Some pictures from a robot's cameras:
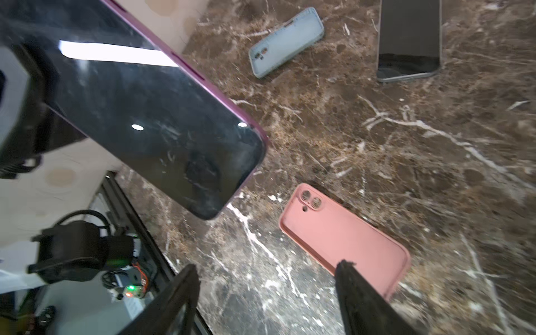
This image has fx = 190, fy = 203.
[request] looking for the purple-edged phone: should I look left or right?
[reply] Left
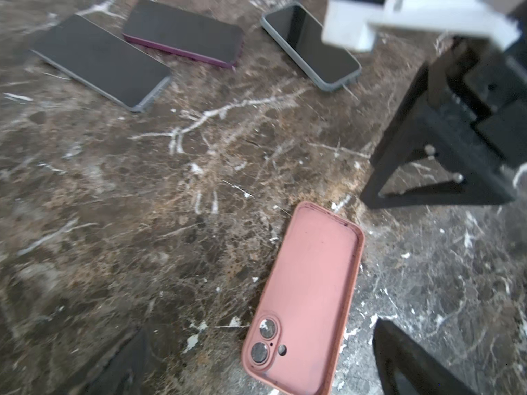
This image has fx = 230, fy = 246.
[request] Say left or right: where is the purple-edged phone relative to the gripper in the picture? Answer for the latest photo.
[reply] Left
